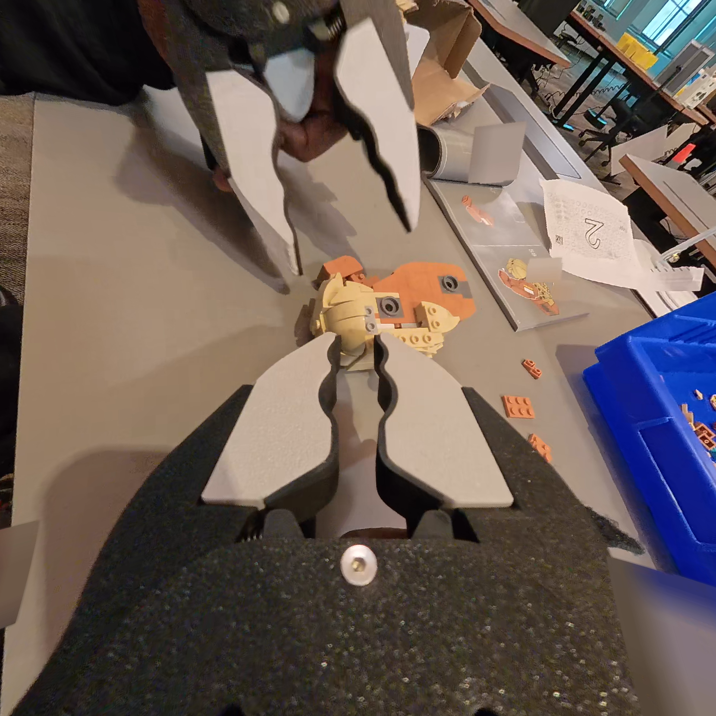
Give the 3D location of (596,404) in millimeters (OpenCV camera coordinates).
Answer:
(205, 40, 258)

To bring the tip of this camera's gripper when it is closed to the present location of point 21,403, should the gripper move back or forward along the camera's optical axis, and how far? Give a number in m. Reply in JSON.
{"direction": "back", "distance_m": 0.021}

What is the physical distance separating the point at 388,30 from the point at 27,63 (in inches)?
8.46

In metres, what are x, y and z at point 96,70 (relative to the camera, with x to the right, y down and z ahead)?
(-0.166, -0.182, 0.190)

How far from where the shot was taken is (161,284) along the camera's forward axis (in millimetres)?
166

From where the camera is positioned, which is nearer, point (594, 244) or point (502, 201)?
point (502, 201)

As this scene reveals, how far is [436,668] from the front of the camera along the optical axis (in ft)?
0.130

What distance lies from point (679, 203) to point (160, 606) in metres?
1.950

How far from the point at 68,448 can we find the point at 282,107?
193 millimetres

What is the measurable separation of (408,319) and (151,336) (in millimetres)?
136

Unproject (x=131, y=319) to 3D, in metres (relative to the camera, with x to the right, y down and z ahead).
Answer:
(-0.115, -0.020, 0.153)

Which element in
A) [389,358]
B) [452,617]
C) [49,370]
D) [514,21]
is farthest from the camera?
[514,21]

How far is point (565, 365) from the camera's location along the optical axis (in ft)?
0.879

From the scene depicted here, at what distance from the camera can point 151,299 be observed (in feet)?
0.527

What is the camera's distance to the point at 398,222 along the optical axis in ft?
0.894

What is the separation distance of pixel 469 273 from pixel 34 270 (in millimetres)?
294

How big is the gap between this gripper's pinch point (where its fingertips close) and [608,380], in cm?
22.7

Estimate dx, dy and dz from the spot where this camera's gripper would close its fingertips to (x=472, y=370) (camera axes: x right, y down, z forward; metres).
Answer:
(0.085, 0.019, 0.079)

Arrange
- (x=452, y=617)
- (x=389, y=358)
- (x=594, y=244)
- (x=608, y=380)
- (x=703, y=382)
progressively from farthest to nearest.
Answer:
1. (x=594, y=244)
2. (x=703, y=382)
3. (x=608, y=380)
4. (x=389, y=358)
5. (x=452, y=617)

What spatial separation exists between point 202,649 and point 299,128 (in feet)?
0.744

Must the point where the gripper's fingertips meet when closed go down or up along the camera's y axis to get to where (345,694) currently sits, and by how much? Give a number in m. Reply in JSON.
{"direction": "down", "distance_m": 0.052}

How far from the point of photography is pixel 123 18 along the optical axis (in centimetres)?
17.3

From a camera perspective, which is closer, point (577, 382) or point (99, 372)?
point (99, 372)

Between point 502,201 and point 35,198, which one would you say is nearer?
point 35,198

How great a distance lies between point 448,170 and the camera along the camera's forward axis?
12.17 inches

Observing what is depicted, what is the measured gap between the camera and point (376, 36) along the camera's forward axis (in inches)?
5.48

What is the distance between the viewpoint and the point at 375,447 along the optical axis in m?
0.169
